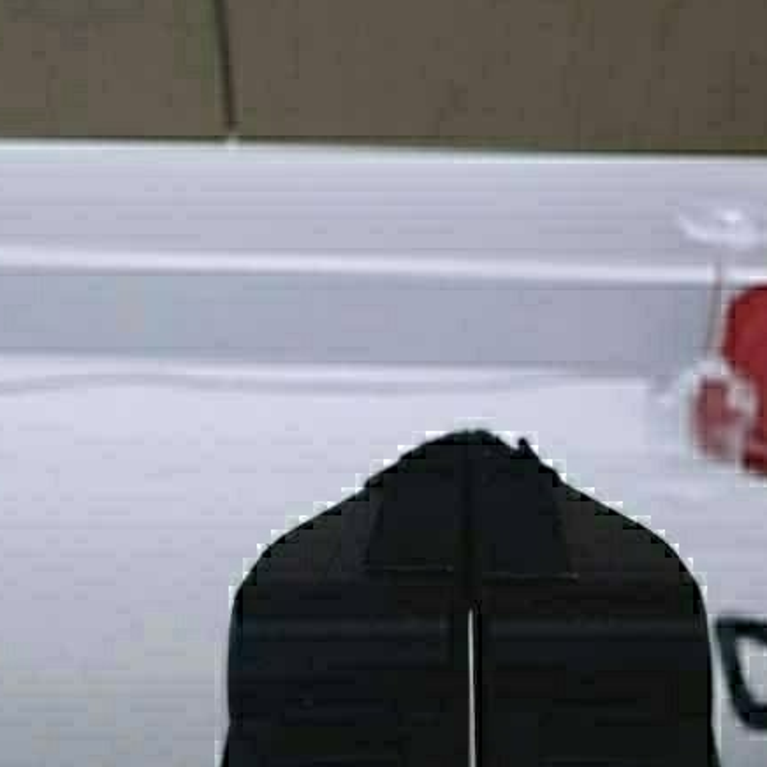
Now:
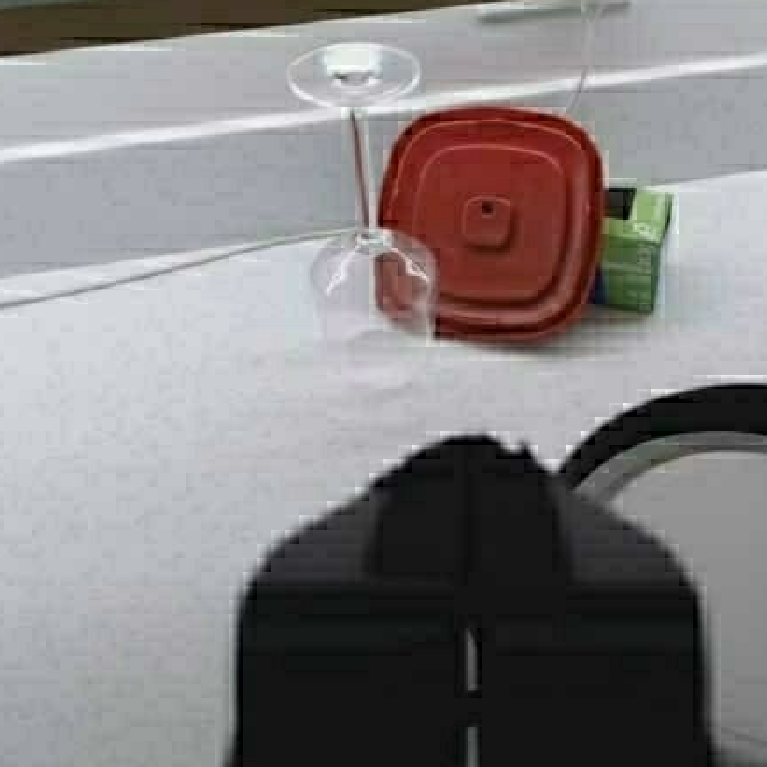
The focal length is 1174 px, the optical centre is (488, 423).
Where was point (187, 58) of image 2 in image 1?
[580, 212]
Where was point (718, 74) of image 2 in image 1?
out of view
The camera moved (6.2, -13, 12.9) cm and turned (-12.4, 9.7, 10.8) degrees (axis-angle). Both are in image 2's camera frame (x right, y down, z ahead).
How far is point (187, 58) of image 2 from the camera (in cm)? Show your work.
In image 1: (580, 212)
Lens distortion: small
Without the rotation = (580, 212) rotated by (12.4, -9.7, -10.8) degrees = (311, -61)
Shift in x = 311 - 187 = 124 px
Pixels from centre = 311 - 488 = -177 px
Depth = (focal length * move right - pixels from centre * move ahead) / shift = (1174 * 6.2 - (-177) * 12.9) / 124 = (7278.8 - (-2283.3)) / 124 = 9562.1 / 124 = 77.1 cm
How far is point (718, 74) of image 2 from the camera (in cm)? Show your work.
In image 1: out of view, so can't triangulate
Estimated depth ~ 84.7 cm
